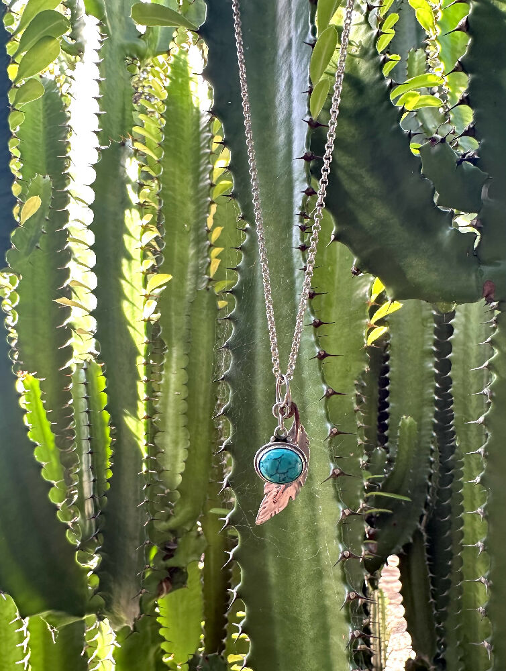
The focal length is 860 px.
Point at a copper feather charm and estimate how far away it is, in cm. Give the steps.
Pixel: (291, 488)
Edges: (262, 523), (298, 413)
Size in pixels = √((298 − 262)² + (523 − 413)²) = 116 px
Physical size ≈ 2.8 cm
Depth = focal length × physical size / size in pixels = 860 × 2.8 / 116 = 20.8 cm
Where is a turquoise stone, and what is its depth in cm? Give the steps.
Pixel: (280, 466)
Edges: (258, 464), (303, 467)
Size in pixels = √((303 − 258)² + (467 − 464)²) = 45 px
Physical size ≈ 1.1 cm
Depth = focal length × physical size / size in pixels = 860 × 1.1 / 45 = 21.0 cm
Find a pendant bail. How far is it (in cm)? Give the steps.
Pixel: (282, 404)
Edges: (280, 437), (282, 374)
Size in pixels = √((282 − 280)² + (437 − 374)²) = 63 px
Physical size ≈ 1.6 cm
Depth = focal length × physical size / size in pixels = 860 × 1.6 / 63 = 21.8 cm
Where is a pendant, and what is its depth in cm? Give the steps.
Pixel: (282, 466)
Edges: (266, 521), (298, 408)
Size in pixels = √((298 − 266)² + (521 − 408)²) = 117 px
Physical size ≈ 2.8 cm
Depth = focal length × physical size / size in pixels = 860 × 2.8 / 117 = 20.6 cm
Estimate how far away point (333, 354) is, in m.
0.265
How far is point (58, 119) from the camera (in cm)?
28.4
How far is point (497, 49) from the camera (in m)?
0.226
